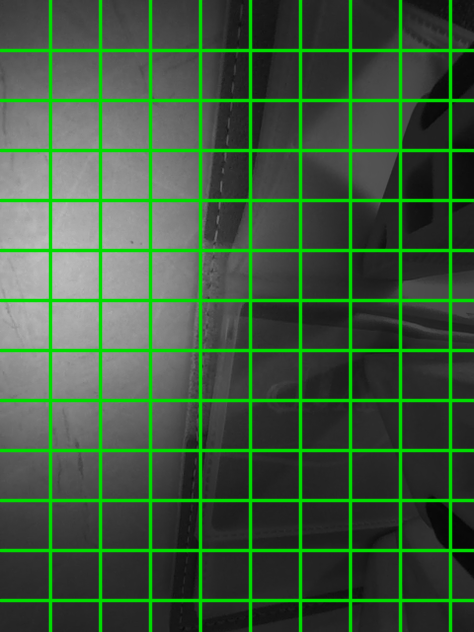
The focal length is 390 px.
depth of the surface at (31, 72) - 7 cm
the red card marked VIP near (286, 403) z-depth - 9 cm
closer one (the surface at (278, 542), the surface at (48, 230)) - the surface at (48, 230)
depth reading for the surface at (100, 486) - 9 cm
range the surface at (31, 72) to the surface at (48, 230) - 3 cm
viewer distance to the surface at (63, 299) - 8 cm
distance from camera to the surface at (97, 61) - 7 cm
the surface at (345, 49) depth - 7 cm
